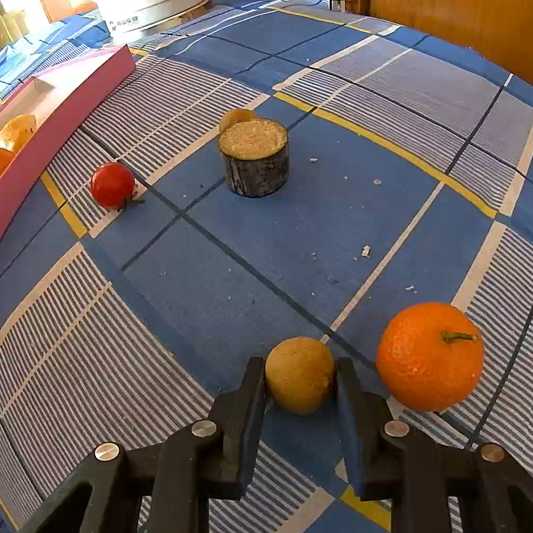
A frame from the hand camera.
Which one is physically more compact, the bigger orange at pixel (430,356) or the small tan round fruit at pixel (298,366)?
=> small tan round fruit
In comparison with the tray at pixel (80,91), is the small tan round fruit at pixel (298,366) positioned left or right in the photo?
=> right
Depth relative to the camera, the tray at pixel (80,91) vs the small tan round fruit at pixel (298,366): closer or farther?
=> farther
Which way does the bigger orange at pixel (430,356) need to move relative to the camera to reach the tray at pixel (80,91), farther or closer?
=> farther
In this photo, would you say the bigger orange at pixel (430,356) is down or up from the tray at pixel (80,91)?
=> down
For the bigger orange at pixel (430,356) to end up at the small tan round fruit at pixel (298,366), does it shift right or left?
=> left
